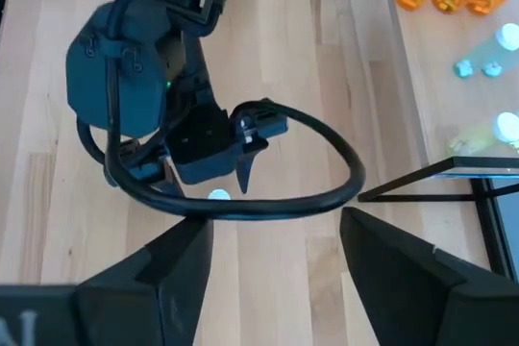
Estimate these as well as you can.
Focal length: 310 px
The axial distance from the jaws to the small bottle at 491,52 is 25.7 centimetres.
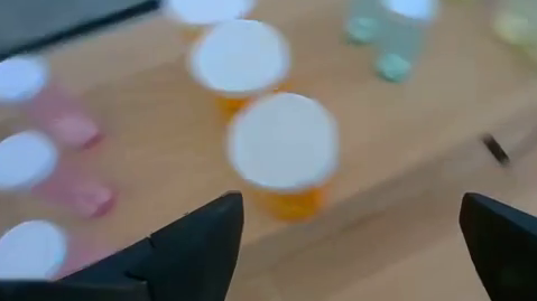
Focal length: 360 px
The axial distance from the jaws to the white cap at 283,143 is 5.5 centimetres.
